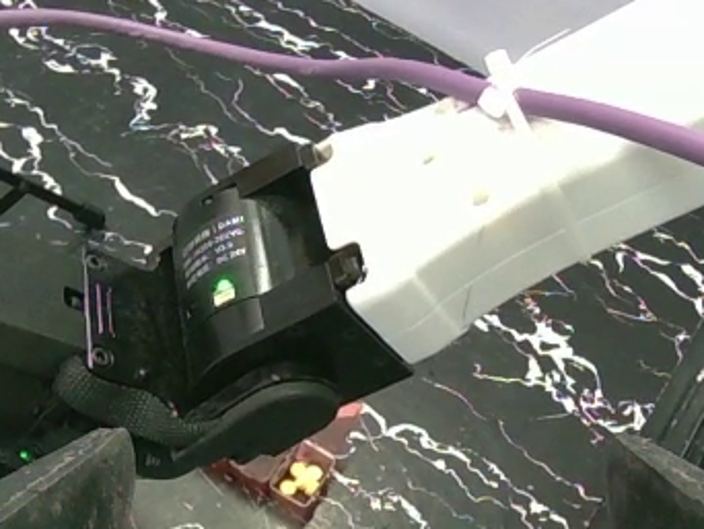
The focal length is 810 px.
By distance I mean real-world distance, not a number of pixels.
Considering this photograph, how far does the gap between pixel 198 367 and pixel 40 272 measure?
0.055 meters

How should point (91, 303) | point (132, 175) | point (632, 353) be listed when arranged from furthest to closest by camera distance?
1. point (132, 175)
2. point (632, 353)
3. point (91, 303)

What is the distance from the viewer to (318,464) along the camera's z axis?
0.504 m

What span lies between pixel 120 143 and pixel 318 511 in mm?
353

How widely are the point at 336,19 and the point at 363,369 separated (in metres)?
0.638

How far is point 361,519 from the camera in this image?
495 millimetres

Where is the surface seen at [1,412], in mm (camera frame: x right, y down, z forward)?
(-106, 45, 242)

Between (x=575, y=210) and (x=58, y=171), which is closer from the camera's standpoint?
(x=575, y=210)

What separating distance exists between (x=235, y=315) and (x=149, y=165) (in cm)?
45.1

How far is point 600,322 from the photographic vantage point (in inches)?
24.84

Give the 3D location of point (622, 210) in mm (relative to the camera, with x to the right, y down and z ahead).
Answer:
(80, -16, 237)

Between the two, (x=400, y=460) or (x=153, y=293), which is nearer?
(x=153, y=293)

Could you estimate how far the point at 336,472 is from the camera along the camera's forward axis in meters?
0.513

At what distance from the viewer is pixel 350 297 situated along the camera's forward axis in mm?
233

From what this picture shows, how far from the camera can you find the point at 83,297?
0.836ft

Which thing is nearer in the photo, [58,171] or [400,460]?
[400,460]

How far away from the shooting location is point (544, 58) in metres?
0.240

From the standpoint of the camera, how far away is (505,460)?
537 mm

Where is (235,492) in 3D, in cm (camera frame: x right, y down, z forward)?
(-7.3, 14.3, 49.5)

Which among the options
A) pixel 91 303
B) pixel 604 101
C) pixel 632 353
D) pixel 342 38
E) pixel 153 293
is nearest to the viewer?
pixel 604 101

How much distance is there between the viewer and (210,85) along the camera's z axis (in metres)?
0.739

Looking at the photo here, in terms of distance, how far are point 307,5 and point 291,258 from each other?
64.5cm

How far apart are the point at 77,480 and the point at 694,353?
1.948ft
